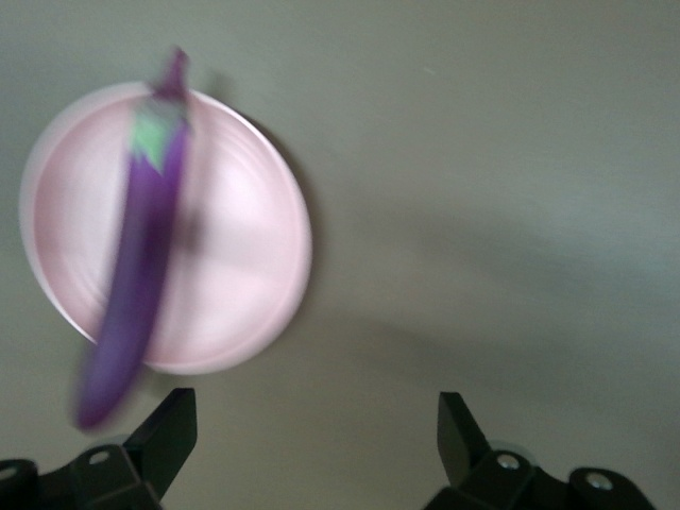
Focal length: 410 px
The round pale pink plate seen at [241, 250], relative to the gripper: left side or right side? left
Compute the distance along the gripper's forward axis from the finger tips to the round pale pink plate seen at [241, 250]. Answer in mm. 144
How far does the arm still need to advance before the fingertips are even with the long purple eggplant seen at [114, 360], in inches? 3.8
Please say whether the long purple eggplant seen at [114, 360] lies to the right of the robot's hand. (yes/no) no
